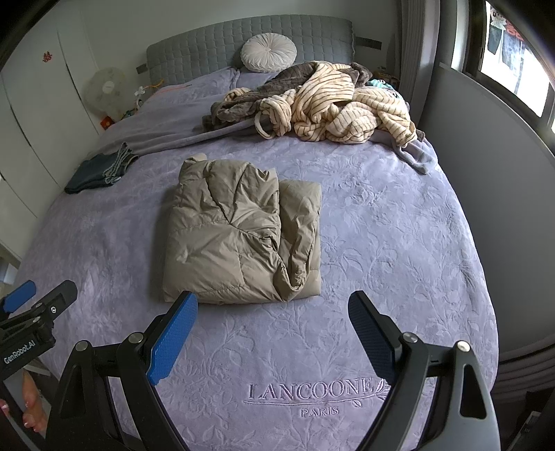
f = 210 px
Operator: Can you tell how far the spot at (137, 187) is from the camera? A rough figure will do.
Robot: About 60 centimeters.
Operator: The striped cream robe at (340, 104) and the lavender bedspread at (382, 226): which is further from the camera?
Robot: The striped cream robe.
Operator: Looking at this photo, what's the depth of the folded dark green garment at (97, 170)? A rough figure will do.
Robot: About 66 centimeters.
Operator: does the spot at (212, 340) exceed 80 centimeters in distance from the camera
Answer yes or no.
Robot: No.
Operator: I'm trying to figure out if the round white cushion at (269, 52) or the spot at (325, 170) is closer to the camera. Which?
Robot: The spot at (325, 170).
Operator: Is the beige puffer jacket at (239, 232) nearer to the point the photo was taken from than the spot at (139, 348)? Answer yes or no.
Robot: No.
